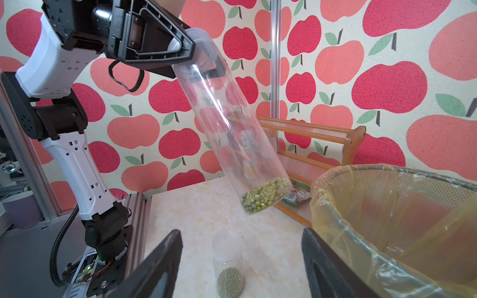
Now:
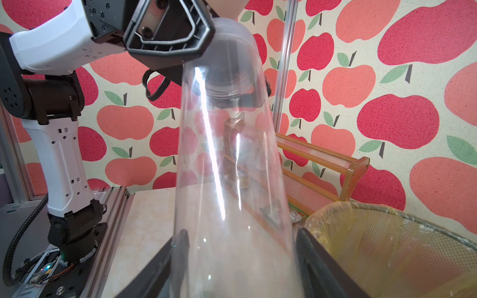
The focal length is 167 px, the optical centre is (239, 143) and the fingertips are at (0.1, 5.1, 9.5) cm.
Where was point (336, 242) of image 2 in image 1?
[341, 202]
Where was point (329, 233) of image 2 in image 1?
[333, 193]
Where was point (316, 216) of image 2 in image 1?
[319, 178]
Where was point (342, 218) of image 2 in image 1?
[344, 179]
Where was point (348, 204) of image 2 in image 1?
[348, 166]
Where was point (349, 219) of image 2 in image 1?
[351, 179]
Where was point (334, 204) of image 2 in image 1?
[335, 169]
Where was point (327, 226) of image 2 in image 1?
[331, 187]
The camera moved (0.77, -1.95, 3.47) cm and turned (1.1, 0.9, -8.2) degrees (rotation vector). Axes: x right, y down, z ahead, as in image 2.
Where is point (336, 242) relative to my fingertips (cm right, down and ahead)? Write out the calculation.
In image 1: (341, 202)
Lens distortion: small, but non-square pixels can throw off triangulation
Depth ≈ 27.8 cm
Right of the camera ≈ 16.1 cm
Down from the camera ≈ 15.3 cm
Offset = (right, down, depth) - fingertips = (16.1, 15.3, 27.8) - (0.1, 5.1, 9.5) = (16.0, 10.2, 18.3) cm
Between the fingers? no
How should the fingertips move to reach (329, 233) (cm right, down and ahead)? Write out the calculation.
In image 1: (333, 193)
Lens distortion: small, but non-square pixels can throw off triangulation
Depth ≈ 25.3 cm
Right of the camera ≈ 13.7 cm
Down from the camera ≈ 12.7 cm
Offset = (right, down, depth) - fingertips = (13.7, 12.7, 25.3) - (0.1, 5.1, 9.5) = (13.6, 7.6, 15.8) cm
Between the fingers? no
